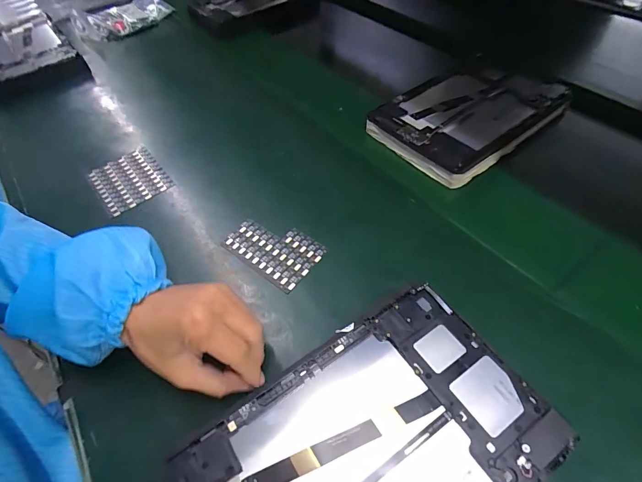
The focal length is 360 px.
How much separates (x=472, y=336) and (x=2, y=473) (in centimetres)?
35.3

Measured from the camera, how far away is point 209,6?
0.718 m

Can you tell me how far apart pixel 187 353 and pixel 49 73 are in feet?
2.072

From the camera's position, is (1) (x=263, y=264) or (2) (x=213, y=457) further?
(1) (x=263, y=264)

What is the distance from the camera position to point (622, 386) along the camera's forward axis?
0.287m

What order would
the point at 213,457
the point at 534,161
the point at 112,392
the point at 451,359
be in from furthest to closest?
1. the point at 534,161
2. the point at 112,392
3. the point at 451,359
4. the point at 213,457

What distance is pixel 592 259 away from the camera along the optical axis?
348mm

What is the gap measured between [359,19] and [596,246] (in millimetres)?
629

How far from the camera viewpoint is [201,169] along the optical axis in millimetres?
705

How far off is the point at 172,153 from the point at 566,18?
934 mm

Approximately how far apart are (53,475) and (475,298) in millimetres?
396

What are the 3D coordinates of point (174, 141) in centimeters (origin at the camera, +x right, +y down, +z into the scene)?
(-28.7, -19.5, 70.0)

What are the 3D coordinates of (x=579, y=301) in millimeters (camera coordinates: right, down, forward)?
(236, 56, 327)

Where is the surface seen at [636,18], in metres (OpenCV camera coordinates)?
(0.631, -0.444, 0.714)

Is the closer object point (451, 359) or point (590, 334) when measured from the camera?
point (451, 359)

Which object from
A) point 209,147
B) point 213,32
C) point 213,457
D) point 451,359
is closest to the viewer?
point 213,457

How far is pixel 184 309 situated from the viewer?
9.79 inches

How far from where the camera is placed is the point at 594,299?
0.326 m

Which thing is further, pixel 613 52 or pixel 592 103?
pixel 613 52

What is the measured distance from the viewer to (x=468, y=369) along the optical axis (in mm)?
269

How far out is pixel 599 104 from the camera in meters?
0.516

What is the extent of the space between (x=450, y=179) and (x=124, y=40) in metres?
0.672

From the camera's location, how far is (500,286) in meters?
0.331
